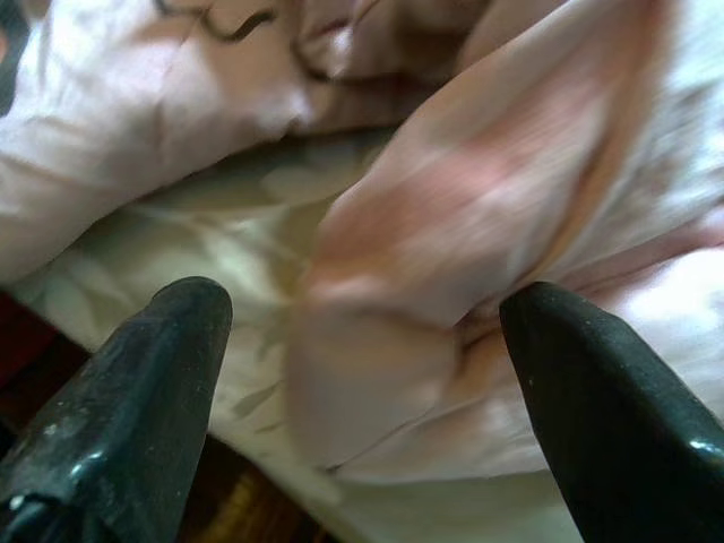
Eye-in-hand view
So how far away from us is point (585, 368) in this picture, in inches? 2.7 inches.
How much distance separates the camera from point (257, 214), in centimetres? 15.8 centimetres.
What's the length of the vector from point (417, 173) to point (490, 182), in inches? 0.6 inches.
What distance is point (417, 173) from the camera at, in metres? 0.092 metres.
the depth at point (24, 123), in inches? 5.7 inches.
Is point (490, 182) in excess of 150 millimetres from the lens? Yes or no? No.
